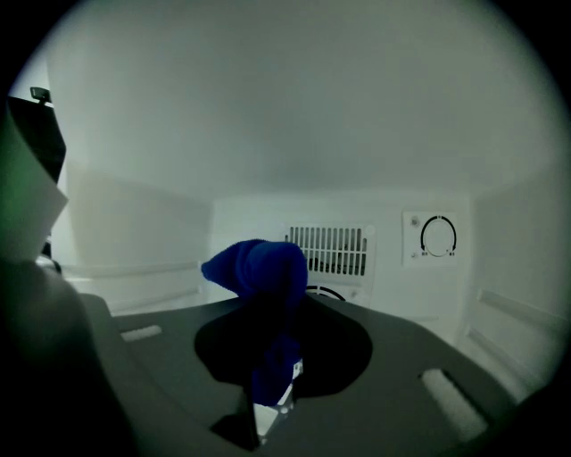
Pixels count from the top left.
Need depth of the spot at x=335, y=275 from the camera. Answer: 5.0 in
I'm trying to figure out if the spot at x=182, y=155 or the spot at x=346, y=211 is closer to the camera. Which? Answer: the spot at x=182, y=155
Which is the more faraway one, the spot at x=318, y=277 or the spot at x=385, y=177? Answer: the spot at x=318, y=277
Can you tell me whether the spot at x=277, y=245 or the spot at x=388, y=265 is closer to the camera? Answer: the spot at x=277, y=245
